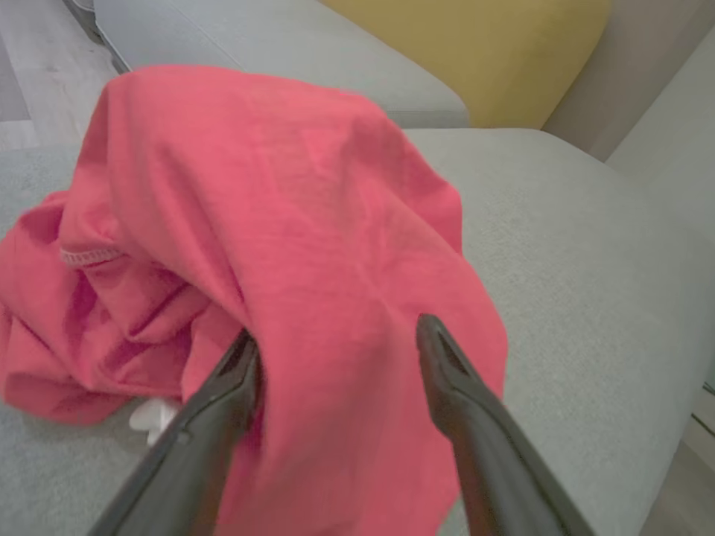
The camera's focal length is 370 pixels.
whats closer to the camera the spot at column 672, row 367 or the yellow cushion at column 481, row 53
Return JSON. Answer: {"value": "spot at column 672, row 367"}
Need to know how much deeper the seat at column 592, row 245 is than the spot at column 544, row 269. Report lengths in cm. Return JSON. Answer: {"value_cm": 8.5}
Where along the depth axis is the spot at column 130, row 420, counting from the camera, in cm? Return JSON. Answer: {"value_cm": 16.6}
